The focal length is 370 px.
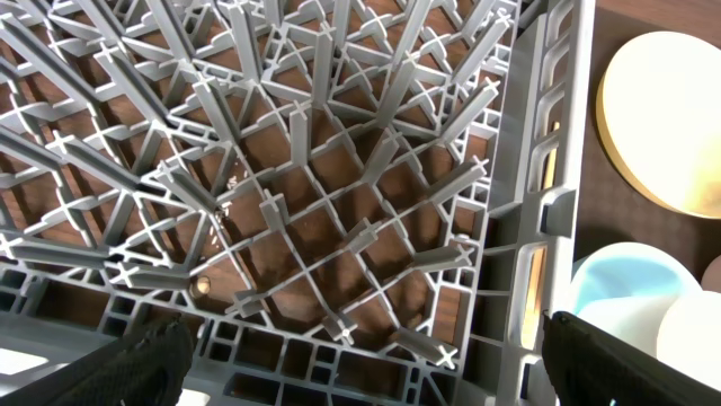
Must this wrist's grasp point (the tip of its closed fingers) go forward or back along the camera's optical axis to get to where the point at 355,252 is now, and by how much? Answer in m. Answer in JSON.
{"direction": "forward", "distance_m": 0.158}

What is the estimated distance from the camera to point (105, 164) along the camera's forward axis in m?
0.211

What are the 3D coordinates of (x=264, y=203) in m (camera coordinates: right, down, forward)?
(-0.064, 0.000, 0.237)

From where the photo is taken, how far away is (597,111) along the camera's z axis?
332 millimetres

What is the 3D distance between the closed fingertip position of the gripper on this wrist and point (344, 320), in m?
0.164

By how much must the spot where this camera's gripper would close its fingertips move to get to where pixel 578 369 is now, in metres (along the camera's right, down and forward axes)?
(0.046, 0.001, -0.020)

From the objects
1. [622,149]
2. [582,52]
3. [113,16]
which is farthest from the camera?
[622,149]

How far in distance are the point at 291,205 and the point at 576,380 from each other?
22.4 centimetres

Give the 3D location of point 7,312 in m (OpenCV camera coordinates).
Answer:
(-0.218, 0.067, 0.222)

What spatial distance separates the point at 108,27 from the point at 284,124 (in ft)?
0.458

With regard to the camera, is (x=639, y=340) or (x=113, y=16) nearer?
(x=639, y=340)

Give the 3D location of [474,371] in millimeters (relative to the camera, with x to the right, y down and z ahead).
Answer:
(78, 118, 255)

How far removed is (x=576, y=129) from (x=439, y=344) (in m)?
0.151

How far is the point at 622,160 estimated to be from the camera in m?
0.320

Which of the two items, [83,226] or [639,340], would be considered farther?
[83,226]

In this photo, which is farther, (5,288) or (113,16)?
(113,16)

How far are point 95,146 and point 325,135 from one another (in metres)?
0.164

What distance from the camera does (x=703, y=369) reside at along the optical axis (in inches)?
8.05

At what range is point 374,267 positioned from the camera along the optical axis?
10.76 inches

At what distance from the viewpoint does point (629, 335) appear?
0.219 m

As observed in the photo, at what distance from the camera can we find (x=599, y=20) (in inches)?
14.34

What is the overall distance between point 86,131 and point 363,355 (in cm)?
25.8

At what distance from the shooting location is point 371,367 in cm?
25.5

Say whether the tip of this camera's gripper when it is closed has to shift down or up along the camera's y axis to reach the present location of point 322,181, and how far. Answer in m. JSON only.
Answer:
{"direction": "up", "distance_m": 0.051}

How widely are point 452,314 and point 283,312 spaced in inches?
4.89

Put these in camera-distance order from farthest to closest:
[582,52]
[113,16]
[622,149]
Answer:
[622,149], [113,16], [582,52]

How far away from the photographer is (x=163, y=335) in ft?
0.283
